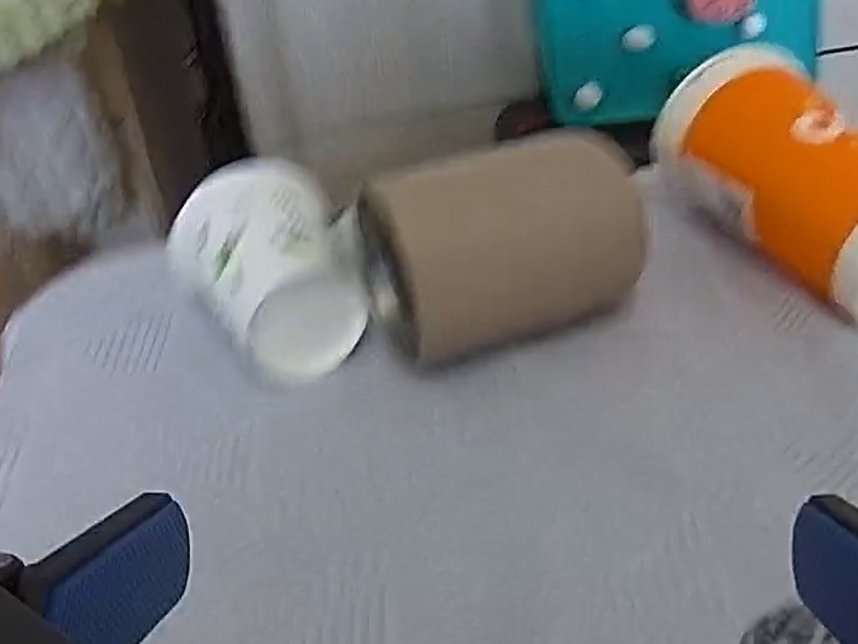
Prompt: Viewed from the camera, which direction does the white printed paper cup at (254, 246) move if it trades places with the orange paper cup at (754, 142): left or right?
Response: right

Prompt: Suppose someone exchanges the positions of the orange paper cup at (754, 142) and the white printed paper cup at (254, 246); where would the white printed paper cup at (254, 246) sit relative to the orange paper cup at (754, 142) in the photo, right or left?
Response: right

